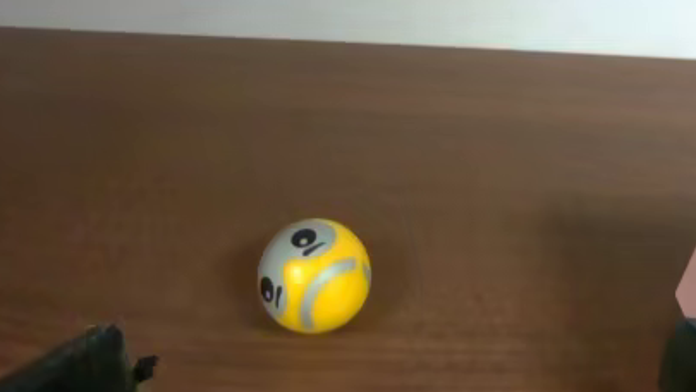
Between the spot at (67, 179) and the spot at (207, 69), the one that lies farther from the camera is the spot at (207, 69).
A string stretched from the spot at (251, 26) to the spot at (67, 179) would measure 28.0 cm.
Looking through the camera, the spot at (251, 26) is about 62.2 cm away.
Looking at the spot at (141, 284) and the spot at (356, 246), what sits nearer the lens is the spot at (356, 246).
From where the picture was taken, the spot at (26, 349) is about 30.9 cm away.
